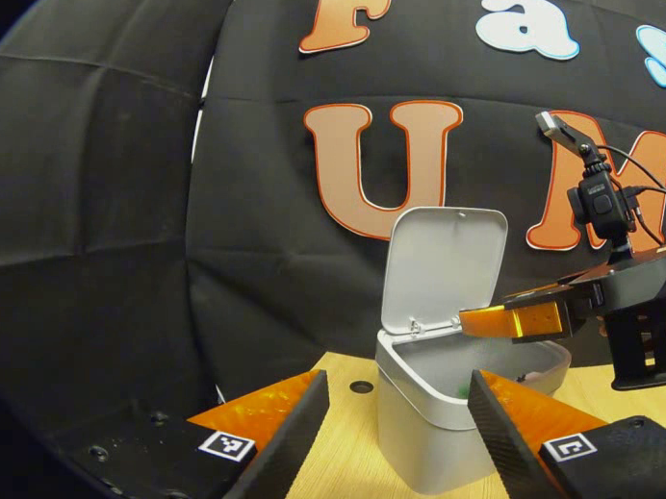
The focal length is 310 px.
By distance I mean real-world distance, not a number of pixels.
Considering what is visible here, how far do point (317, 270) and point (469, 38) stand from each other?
685 mm

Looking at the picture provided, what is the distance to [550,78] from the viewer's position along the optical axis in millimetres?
411

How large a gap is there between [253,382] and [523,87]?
43.70 inches

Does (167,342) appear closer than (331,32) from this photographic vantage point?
No

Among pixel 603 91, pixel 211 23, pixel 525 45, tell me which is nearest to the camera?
pixel 603 91

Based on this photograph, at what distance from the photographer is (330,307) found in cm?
75.0

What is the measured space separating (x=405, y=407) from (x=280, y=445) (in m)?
0.312

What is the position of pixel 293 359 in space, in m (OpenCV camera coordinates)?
(-0.128, 0.361, 0.847)

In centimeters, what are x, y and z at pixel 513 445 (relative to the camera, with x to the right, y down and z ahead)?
(5.2, 7.5, 6.8)

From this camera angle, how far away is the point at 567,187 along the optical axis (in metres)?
0.453

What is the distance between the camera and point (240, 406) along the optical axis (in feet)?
0.356

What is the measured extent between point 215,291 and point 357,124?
0.569 m

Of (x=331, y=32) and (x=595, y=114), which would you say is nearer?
(x=595, y=114)

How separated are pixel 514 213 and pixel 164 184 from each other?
0.750 metres

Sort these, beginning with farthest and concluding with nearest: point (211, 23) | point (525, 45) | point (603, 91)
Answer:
point (211, 23) > point (525, 45) > point (603, 91)

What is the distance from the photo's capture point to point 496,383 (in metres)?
0.114

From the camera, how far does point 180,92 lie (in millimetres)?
572

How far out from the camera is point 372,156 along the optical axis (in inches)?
23.16

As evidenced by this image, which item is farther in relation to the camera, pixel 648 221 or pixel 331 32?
pixel 331 32

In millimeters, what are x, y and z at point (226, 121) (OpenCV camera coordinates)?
(-261, -322, 628)

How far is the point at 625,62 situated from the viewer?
0.308 m

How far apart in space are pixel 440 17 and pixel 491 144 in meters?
0.368

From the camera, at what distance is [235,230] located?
0.699 m
